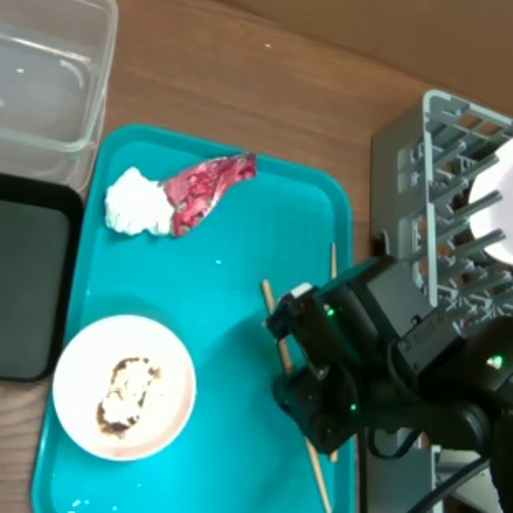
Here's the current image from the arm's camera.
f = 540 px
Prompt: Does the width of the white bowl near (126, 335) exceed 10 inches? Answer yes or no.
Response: No.

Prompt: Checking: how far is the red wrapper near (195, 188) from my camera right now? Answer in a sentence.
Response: The camera is 22.0 inches from the red wrapper near (195, 188).

